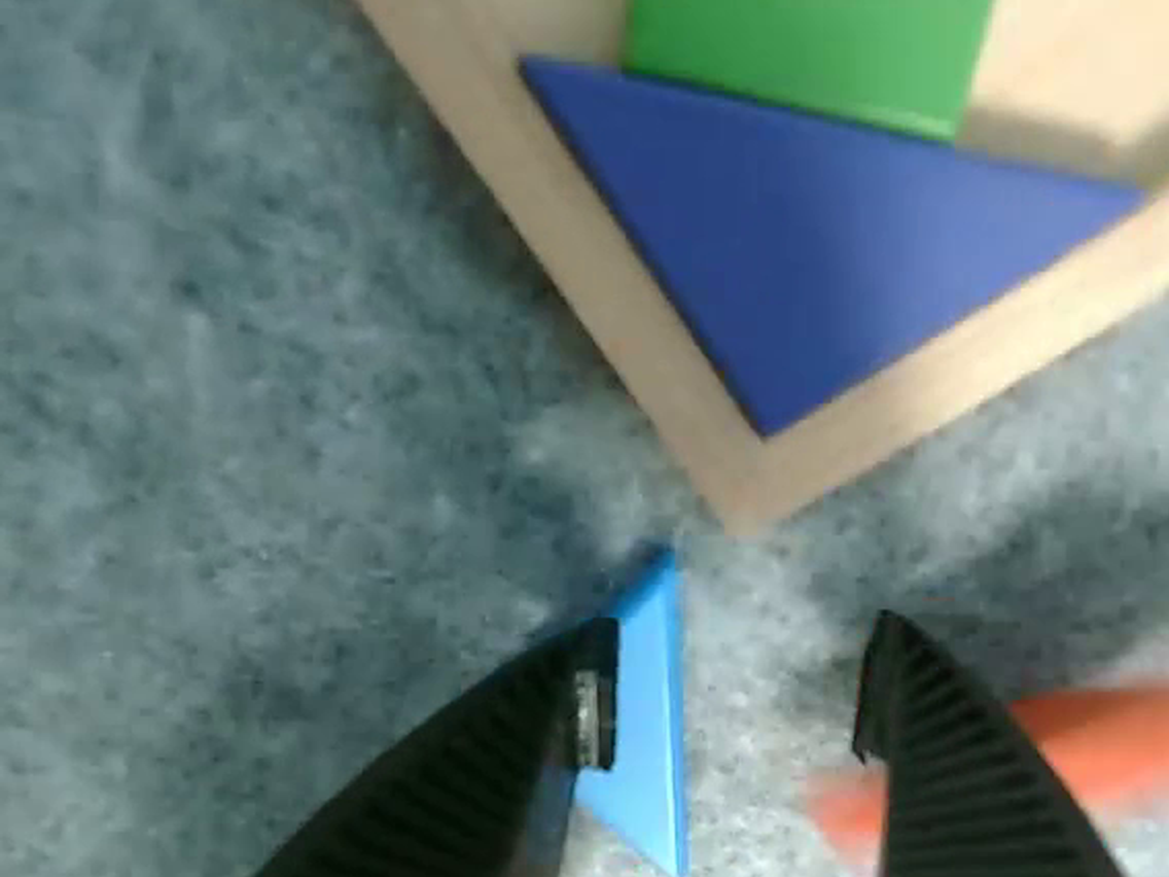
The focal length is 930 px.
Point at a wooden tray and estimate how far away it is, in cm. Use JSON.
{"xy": [1167, 83], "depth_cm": 9.9}
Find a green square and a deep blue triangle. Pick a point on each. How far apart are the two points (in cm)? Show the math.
Green square: pixel (871, 48), depth ≈ 9.2 cm
Deep blue triangle: pixel (816, 243), depth ≈ 9.9 cm
Difference across the image ≈ 1.8 cm
Depth difference = 9.9 − 9.2 = 0.7 cm
Distance = √(difference across the image² + depth difference²) = √(1.8² + 0.7²) = 1.9 cm
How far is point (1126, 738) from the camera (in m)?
0.114
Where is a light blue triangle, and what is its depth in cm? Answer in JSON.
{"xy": [639, 799], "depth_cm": 13.1}
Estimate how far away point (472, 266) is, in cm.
10.8
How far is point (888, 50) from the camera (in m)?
0.091
